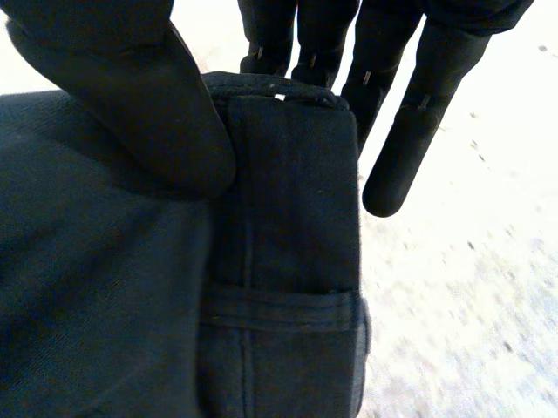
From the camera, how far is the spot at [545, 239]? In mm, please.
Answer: approximately 463 millimeters
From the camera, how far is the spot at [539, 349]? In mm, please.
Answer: approximately 423 millimeters
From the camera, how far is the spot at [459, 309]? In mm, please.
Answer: approximately 450 millimeters
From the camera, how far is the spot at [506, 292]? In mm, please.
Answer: approximately 449 millimeters
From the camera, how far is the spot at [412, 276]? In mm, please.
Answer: approximately 473 millimeters
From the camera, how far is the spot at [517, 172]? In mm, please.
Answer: approximately 500 millimeters
